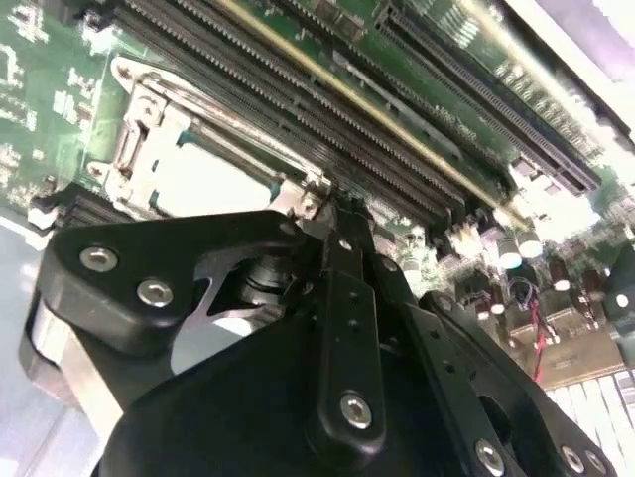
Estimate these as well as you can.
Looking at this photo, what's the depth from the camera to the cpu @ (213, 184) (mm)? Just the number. 156
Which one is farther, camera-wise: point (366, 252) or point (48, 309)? point (366, 252)
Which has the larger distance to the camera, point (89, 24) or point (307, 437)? point (89, 24)
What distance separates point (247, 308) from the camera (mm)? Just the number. 107
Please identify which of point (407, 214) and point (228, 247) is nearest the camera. point (228, 247)
